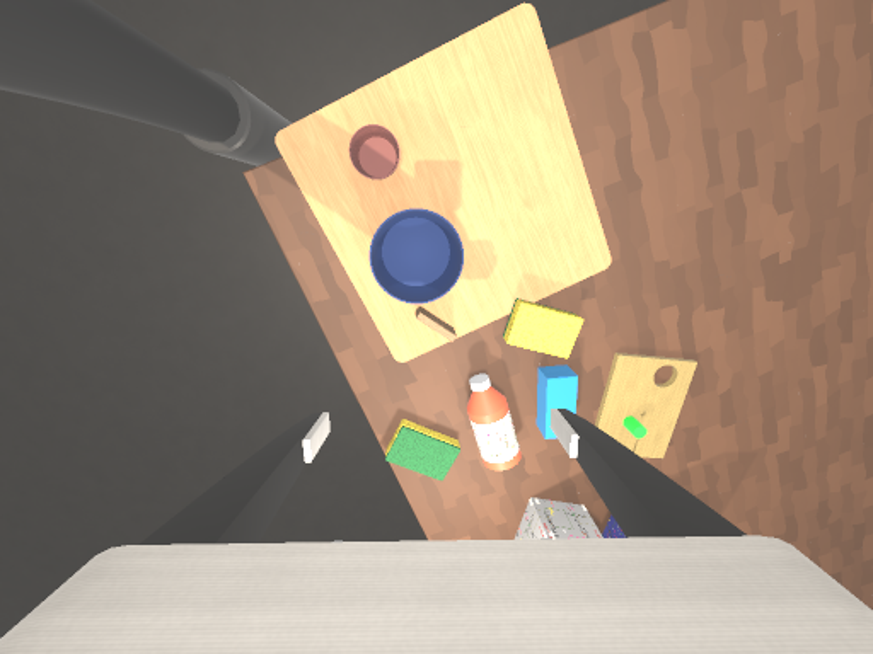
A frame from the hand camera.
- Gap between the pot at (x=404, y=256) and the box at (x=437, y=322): 2 centimetres
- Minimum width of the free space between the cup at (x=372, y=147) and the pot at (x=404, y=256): 4 centimetres
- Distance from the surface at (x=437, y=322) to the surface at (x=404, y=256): 10 centimetres
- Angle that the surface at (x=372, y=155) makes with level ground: 0°
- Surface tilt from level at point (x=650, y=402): 1°
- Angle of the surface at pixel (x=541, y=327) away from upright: 90°
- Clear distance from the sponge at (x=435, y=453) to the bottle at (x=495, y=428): 3 centimetres
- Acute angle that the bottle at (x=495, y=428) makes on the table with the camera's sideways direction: 73°
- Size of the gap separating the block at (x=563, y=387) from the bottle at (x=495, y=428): 4 centimetres
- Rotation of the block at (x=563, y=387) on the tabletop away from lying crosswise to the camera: 86°
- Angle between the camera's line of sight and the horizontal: 72°
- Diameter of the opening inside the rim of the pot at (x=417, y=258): 11 centimetres
